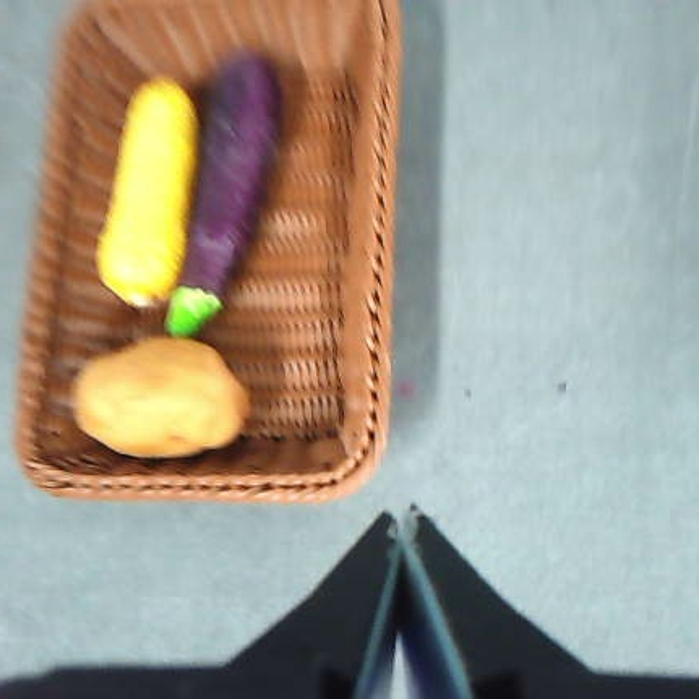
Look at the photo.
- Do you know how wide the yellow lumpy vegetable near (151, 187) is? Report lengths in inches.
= 1.6
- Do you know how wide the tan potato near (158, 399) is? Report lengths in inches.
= 3.4
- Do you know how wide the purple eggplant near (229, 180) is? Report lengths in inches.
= 1.3
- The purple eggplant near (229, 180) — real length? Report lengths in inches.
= 6.1
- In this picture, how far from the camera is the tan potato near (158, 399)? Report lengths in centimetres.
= 35.6
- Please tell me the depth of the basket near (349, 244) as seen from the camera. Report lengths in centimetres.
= 41.6
